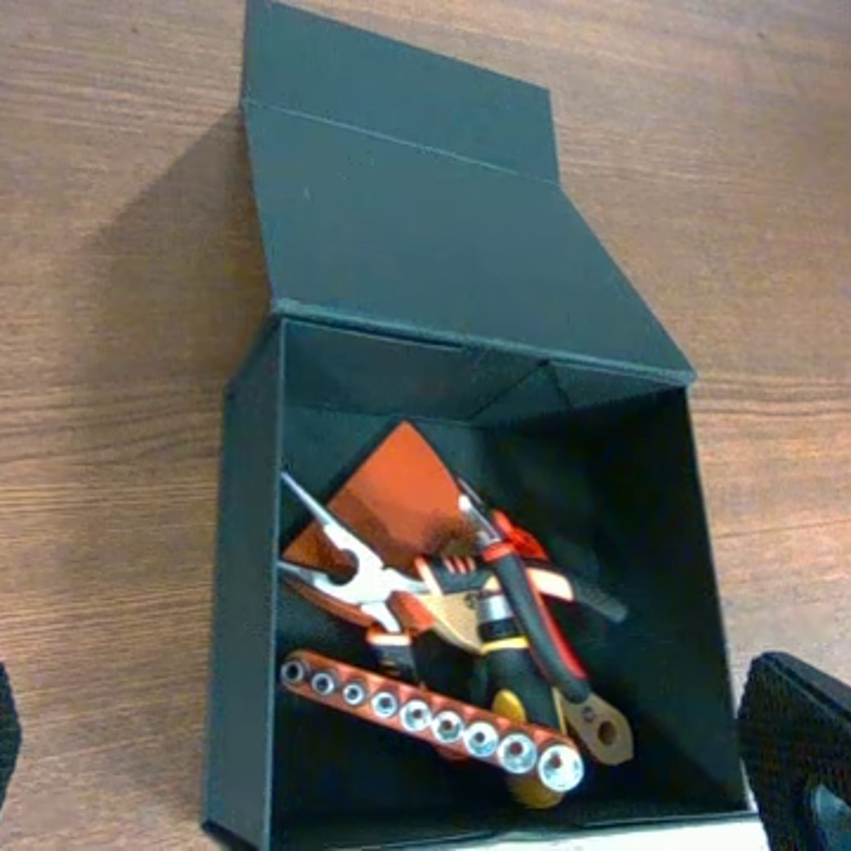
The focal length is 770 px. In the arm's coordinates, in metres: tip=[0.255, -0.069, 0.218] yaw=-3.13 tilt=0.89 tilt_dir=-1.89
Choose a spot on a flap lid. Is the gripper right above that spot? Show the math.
Flap lid: at (431, 239)
Where the gripper would land: (156, 715)
Gap right in the image: about 0.093 m
Gap up in the image: about 0.204 m
Image right, in the arm's axes = (cos(yaw), sin(yaw)) = (cos(-3.13), sin(-3.13)) = (-1.000, -0.012)
Image up, in the arm's axes = (-sin(yaw), cos(yaw)) = (0.012, -1.000)
Move = gap right * image right + gap up * image up = 0.093 * (-1.000, -0.012) + 0.204 * (0.012, -1.000) = (-0.091, -0.205) m
Target = tip + move = (0.255, -0.069) + (-0.091, -0.205) = (0.164, -0.274) m
Length of the move = sqrt((-0.091)^2 + (-0.205)^2) = 0.224 m
Lined up (within 0.02 m)? 0.224 >= 0.02, so no
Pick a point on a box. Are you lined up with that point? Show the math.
Box: at (462, 320)
Where the gripper would land: (156, 715)
Gap right in the image: about 0.094 m
Gap up in the image: about 0.149 m
Image right, in the arm's axes = (cos(yaw), sin(yaw)) = (cos(-3.13), sin(-3.13)) = (-1.000, -0.012)
Image up, in the arm's axes = (-sin(yaw), cos(yaw)) = (0.012, -1.000)
Move = gap right * image right + gap up * image up = 0.094 * (-1.000, -0.012) + 0.149 * (0.012, -1.000) = (-0.092, -0.150) m
Target = tip + move = (0.255, -0.069) + (-0.092, -0.150) = (0.163, -0.219) m
Length of the move = sqrt((-0.092)^2 + (-0.150)^2) = 0.176 m
Lined up (within 0.02 m)? 0.176 >= 0.02, so no
